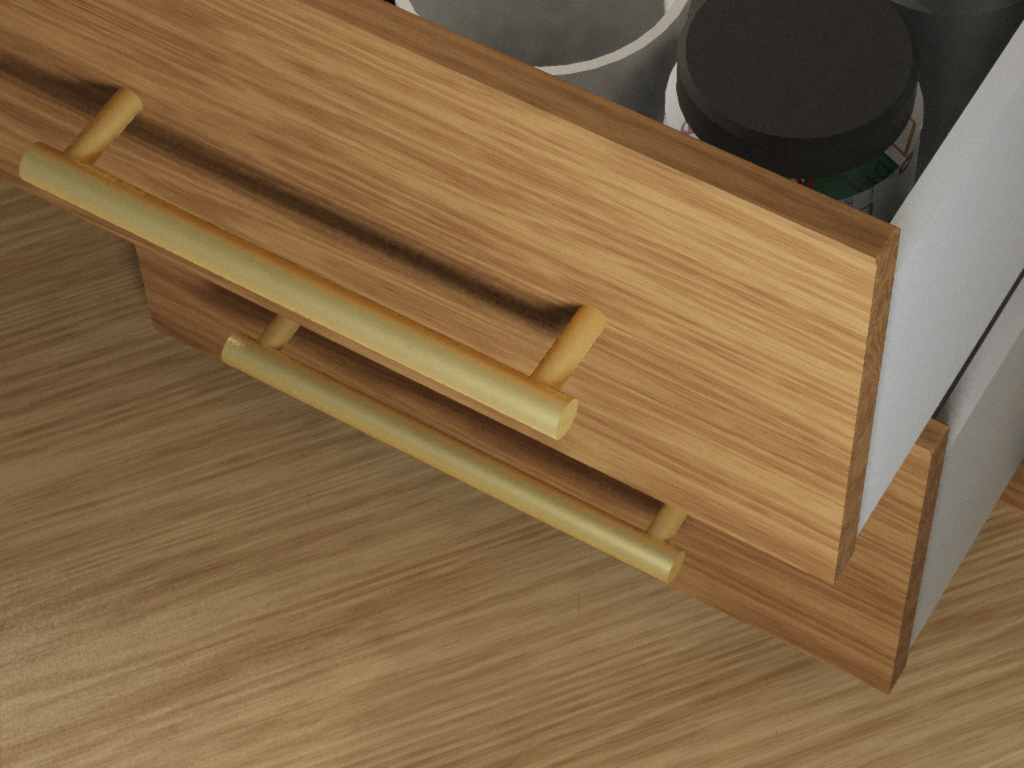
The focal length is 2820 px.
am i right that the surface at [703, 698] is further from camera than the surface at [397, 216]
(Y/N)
Y
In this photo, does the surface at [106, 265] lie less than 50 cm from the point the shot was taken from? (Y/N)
N
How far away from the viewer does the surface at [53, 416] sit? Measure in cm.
Around 98.9 cm.
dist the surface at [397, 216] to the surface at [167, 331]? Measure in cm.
About 28.2 cm, straight-line.
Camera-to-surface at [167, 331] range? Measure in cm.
I'd say 98.4 cm.
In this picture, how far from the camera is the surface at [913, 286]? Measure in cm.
I'd estimate 67.7 cm.
